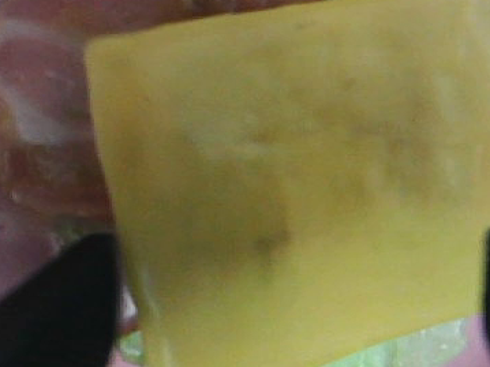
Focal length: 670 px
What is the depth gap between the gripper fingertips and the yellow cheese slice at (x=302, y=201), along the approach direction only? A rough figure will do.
0.01 m from the fingertips.
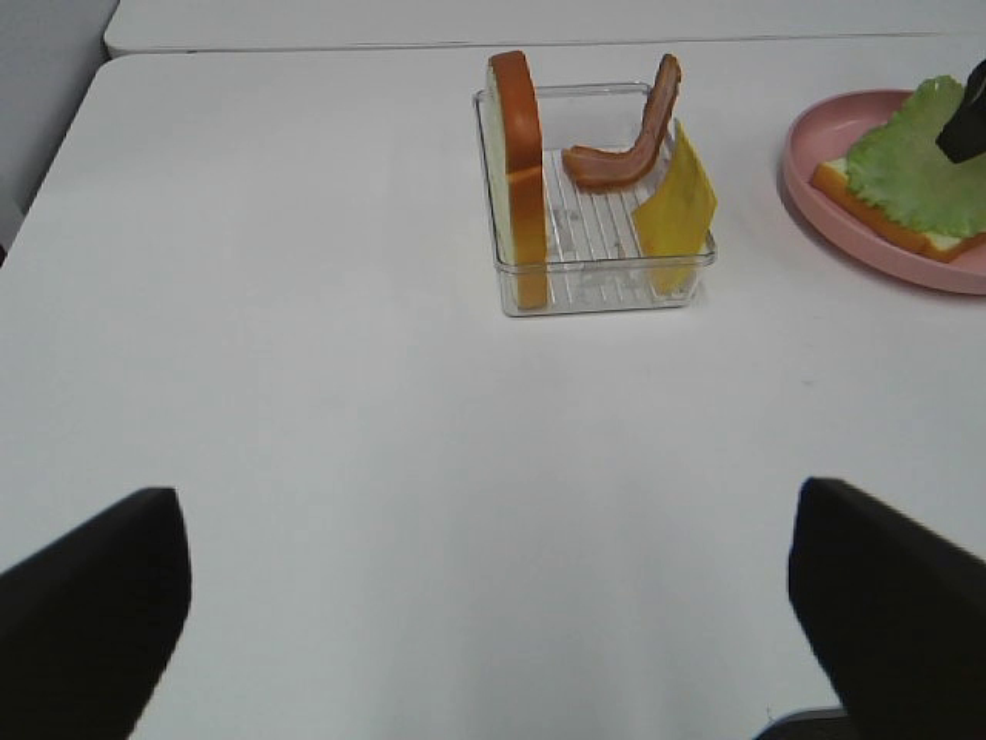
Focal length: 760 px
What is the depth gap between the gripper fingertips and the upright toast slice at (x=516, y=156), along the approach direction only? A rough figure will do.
0.32 m from the fingertips.
